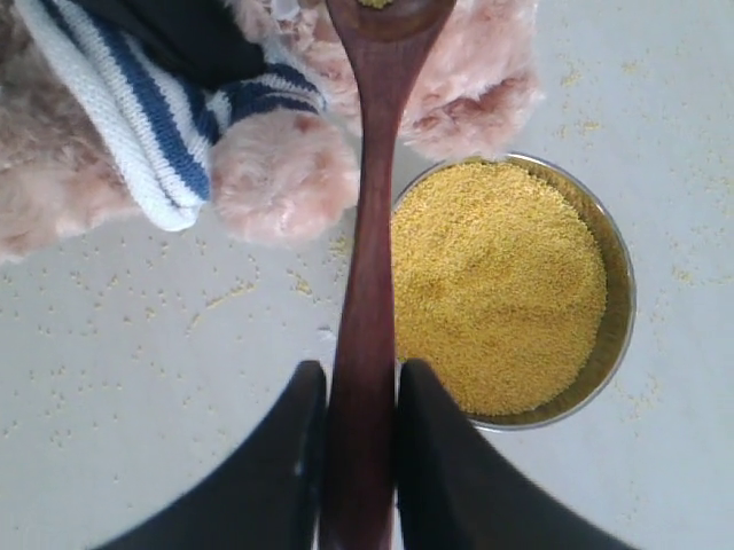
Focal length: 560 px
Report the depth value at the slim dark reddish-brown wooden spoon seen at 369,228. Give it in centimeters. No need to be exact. 11 cm
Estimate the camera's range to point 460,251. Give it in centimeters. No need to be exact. 31 cm
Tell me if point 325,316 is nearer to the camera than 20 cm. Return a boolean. false
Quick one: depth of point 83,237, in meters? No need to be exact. 0.31 m
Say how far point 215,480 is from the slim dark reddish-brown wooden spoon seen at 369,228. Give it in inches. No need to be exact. 2 in
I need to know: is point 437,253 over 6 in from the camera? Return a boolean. true
